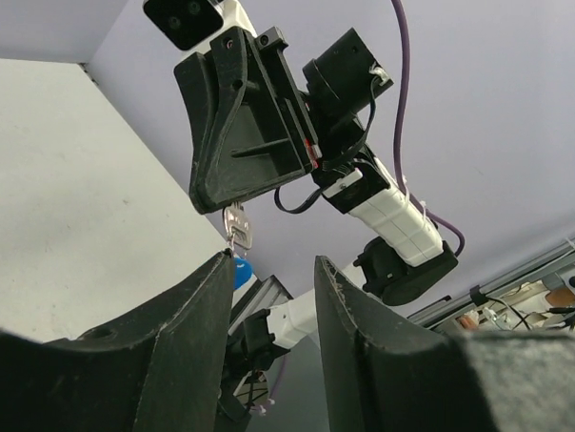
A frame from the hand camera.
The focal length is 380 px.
the spot at pixel [535, 248] or the key at [237, 224] nearer camera = key at [237, 224]
farther target (the spot at pixel [475, 192], the spot at pixel [199, 10]) = spot at pixel [475, 192]
the spot at pixel [99, 134] depth value (cm) = 83.5
camera range to the spot at pixel [134, 132] (cm) = 93.4
point-to-point distance the key at [237, 224]–the spot at pixel [475, 192] (cm) = 71.2
more distant: the spot at pixel [69, 249] or the spot at pixel [174, 300] = spot at pixel [69, 249]
est. distance the spot at pixel [535, 248] to the spot at pixel [69, 249] (cm) = 88.5
